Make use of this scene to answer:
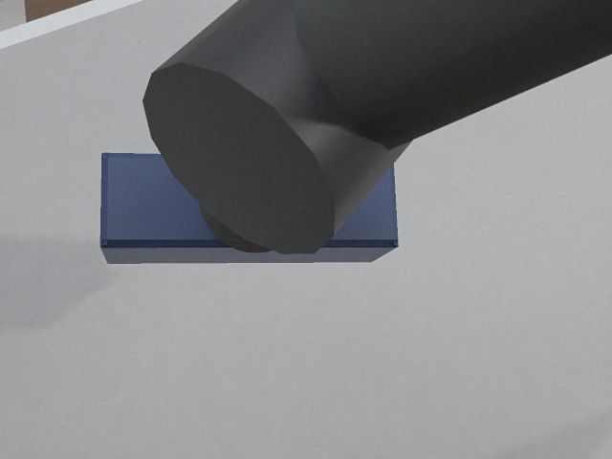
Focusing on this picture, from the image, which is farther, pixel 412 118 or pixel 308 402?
pixel 308 402

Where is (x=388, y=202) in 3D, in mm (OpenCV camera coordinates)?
(37, -12, 352)

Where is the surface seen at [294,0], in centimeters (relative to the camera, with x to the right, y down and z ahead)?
(-0.3, -5.6, 19.2)

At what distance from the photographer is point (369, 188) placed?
0.660 feet

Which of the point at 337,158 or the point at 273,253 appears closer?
the point at 337,158

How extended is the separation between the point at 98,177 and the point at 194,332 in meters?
0.165

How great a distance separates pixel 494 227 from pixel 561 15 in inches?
19.45

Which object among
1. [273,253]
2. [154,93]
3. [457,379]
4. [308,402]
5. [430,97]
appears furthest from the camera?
[457,379]

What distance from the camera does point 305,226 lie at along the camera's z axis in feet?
0.654

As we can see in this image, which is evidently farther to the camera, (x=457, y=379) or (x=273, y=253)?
(x=457, y=379)

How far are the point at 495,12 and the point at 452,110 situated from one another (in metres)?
0.031

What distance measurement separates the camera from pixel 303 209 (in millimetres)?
195

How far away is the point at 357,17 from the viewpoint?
170mm

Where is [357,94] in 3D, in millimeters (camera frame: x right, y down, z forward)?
(12, -31, 178)

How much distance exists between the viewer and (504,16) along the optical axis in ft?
0.490

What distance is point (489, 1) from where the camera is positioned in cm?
14.9

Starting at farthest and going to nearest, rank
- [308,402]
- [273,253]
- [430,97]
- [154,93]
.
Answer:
[308,402], [273,253], [154,93], [430,97]

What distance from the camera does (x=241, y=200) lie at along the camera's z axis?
0.210m

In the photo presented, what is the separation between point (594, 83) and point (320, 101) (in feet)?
1.431

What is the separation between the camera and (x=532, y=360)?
2.524 feet

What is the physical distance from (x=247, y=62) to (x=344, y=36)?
2.3cm

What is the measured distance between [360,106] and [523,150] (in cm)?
42.9

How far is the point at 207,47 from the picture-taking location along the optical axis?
0.184 metres
